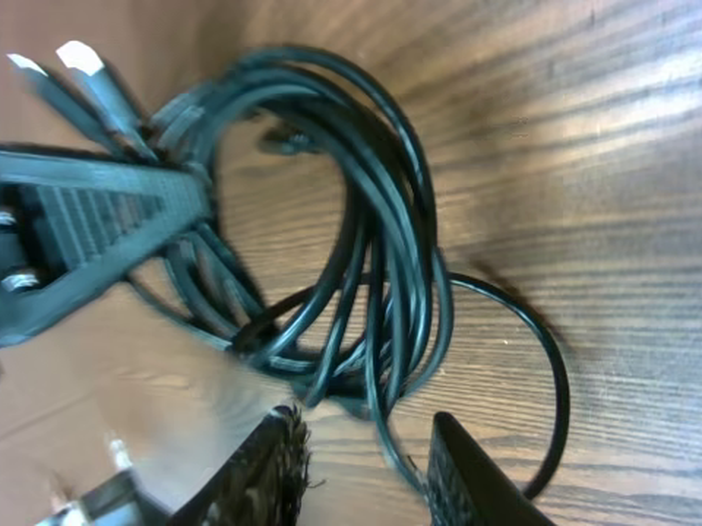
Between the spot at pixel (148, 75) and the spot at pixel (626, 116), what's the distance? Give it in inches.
11.8 inches
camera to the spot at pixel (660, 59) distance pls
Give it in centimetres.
12.6 centimetres
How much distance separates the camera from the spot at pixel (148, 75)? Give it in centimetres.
32.3 centimetres
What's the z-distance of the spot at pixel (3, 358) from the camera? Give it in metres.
0.776 metres
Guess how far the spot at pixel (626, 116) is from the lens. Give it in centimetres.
13.6 centimetres
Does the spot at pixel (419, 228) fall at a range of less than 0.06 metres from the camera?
no
